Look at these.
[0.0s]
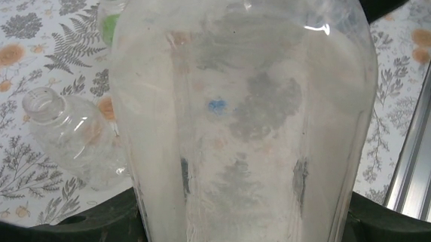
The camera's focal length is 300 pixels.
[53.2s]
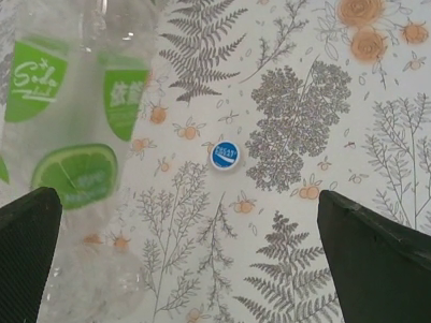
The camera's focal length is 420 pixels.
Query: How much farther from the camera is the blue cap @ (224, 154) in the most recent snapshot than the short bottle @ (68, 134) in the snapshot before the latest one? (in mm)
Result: 129 mm
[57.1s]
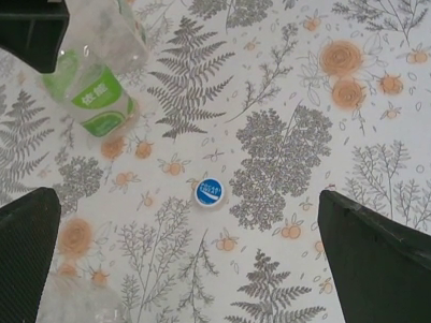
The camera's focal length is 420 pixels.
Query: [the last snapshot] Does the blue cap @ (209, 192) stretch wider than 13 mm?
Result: yes
